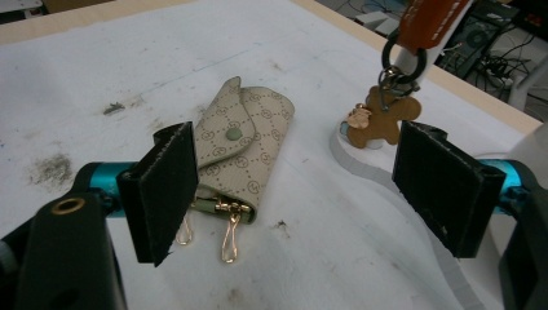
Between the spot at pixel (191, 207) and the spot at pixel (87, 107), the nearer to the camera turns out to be the spot at pixel (191, 207).
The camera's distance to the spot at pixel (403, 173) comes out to 10.7 cm.
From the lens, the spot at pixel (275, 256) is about 16.9 cm away.
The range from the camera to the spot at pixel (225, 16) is 35.3 cm.
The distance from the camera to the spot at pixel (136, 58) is 27.8 cm.
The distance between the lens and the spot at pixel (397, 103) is 17.6 cm.
